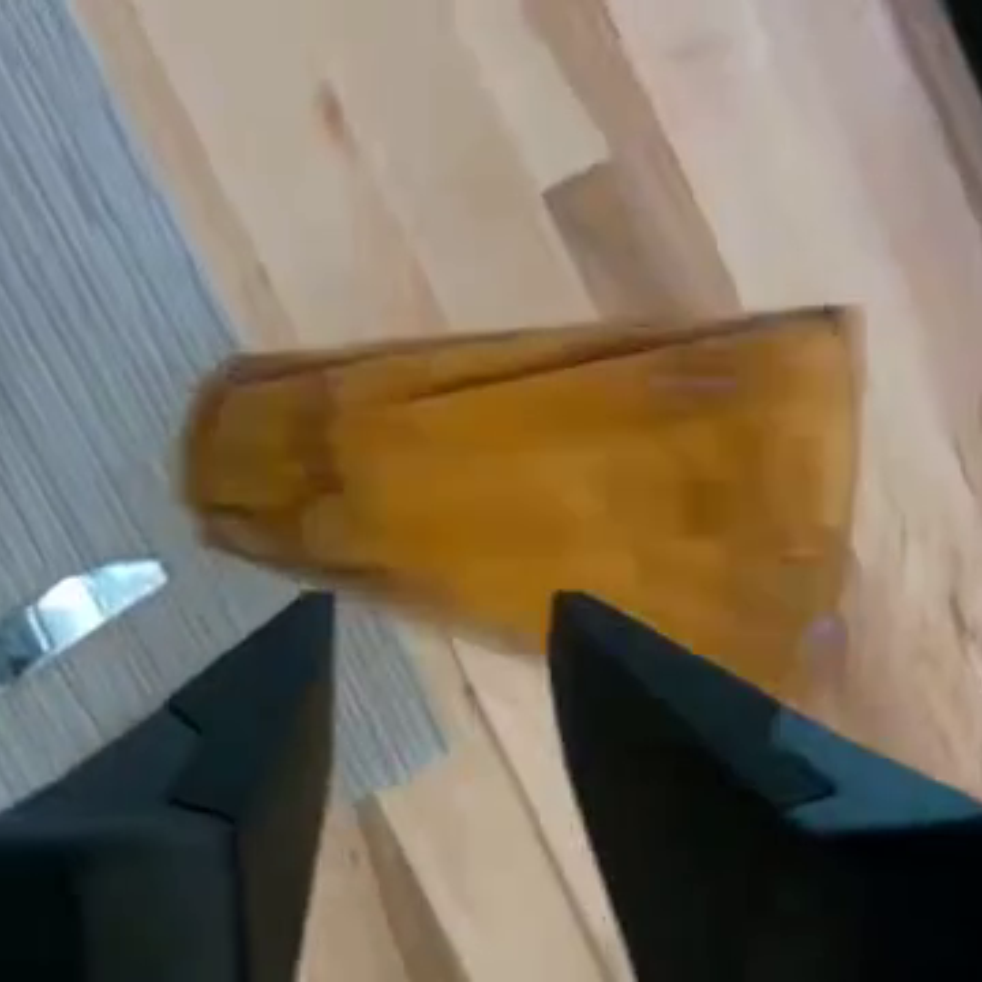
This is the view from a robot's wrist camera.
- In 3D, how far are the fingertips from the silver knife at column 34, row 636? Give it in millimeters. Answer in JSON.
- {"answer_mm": 232}
